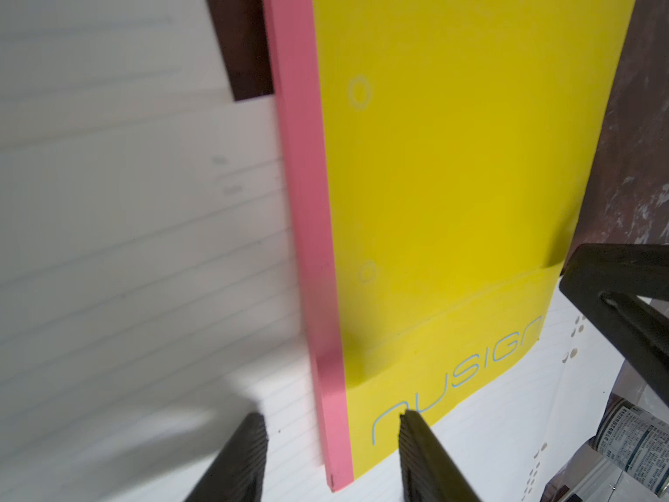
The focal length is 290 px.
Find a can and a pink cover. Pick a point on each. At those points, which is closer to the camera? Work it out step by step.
Can: at (647, 448), depth ≈ 33.1 cm
Pink cover: at (296, 62), depth ≈ 6.5 cm
Depths: 6.5 < 33.1
Closer: pink cover
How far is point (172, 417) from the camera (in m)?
0.085
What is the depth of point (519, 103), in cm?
10.3
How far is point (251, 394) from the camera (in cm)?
9.6
